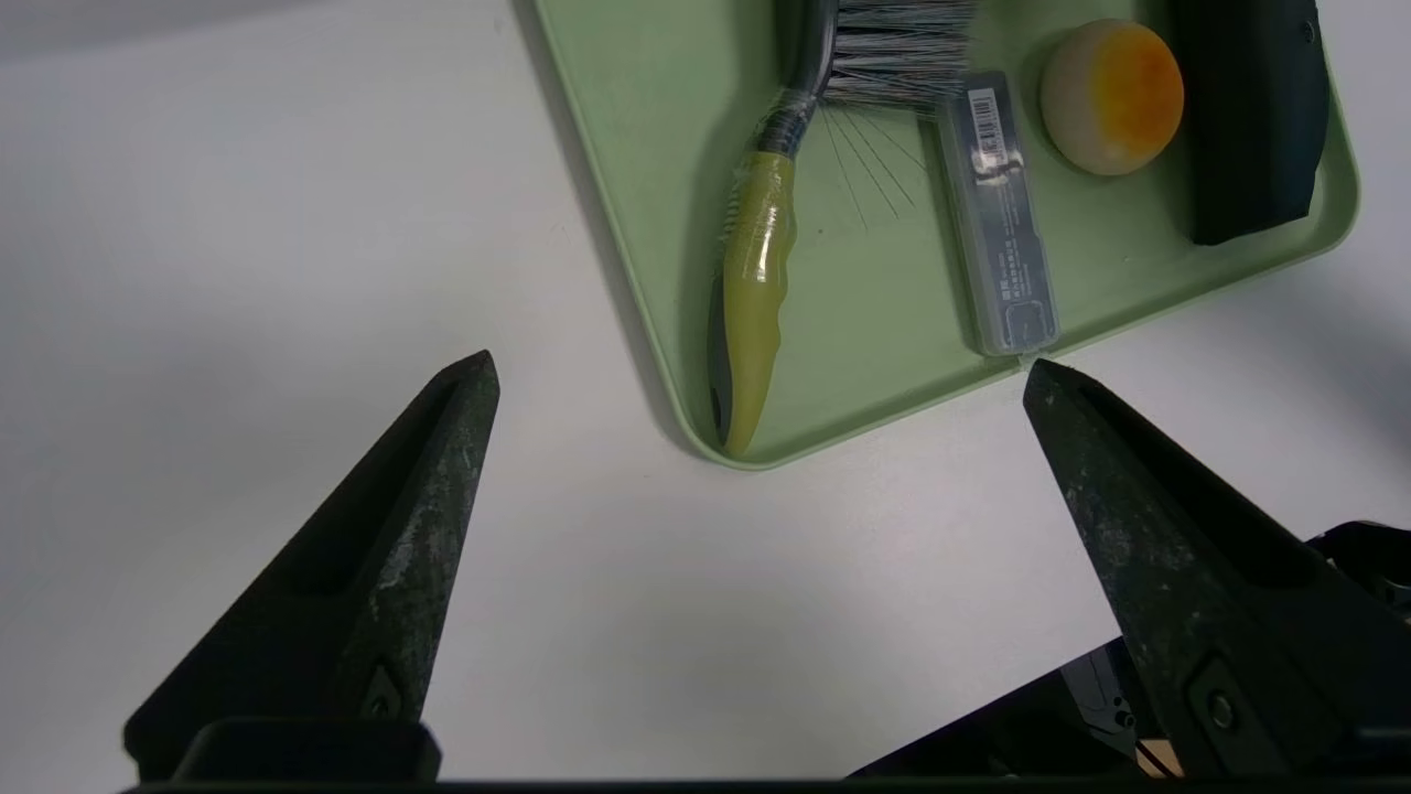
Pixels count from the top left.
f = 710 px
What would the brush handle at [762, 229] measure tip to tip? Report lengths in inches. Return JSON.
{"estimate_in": 4.6}
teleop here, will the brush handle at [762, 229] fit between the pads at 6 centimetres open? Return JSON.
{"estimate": true}
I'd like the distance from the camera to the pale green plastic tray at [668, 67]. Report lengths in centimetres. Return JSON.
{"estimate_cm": 29.4}
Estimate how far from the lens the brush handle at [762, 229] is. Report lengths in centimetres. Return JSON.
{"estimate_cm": 27.0}
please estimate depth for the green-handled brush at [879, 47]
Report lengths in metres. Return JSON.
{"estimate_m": 0.278}
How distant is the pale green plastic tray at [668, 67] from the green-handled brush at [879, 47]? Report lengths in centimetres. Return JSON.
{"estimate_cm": 8.5}
